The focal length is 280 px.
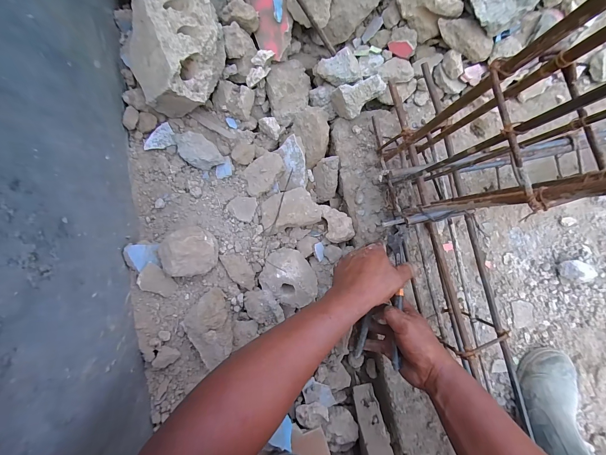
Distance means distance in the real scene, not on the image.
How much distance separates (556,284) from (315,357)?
52.6 centimetres

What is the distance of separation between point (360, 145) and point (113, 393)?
0.520 metres

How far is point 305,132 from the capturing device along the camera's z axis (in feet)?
1.772

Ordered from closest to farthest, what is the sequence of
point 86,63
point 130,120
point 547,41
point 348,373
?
point 547,41 < point 86,63 < point 130,120 < point 348,373

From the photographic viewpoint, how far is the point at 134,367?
388 millimetres

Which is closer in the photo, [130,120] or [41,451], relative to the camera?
[41,451]

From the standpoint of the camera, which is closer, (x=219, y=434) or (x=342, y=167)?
(x=219, y=434)

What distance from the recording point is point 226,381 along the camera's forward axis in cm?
26.0

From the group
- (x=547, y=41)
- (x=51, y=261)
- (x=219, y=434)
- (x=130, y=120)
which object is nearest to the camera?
(x=547, y=41)

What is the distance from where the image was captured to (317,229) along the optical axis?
548 mm

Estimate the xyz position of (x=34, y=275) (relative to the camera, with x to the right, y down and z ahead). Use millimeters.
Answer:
(-245, 44, 259)

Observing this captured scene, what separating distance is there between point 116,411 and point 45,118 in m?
0.346

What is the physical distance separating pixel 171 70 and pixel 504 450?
24.56 inches

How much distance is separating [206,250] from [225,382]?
22.2 cm

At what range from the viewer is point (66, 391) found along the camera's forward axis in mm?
270

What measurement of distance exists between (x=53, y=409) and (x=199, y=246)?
23.2 cm

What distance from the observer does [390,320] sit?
1.338 feet

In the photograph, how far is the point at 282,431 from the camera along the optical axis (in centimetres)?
47.1

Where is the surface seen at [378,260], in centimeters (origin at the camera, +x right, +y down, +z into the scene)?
(10.7, 4.7, 40.2)

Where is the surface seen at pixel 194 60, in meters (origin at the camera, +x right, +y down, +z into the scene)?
(-0.168, -0.259, 0.439)

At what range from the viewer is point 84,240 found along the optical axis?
0.336 m

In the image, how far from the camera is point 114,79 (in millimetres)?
490

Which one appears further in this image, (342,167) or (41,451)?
(342,167)
